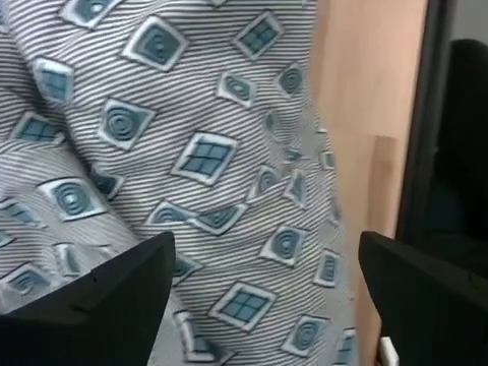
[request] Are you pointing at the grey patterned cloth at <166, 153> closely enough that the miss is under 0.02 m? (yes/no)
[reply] no
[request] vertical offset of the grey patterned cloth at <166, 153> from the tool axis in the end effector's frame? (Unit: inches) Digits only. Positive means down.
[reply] -1.0
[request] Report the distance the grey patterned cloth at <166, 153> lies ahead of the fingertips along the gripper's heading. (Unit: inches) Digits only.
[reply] 0.7
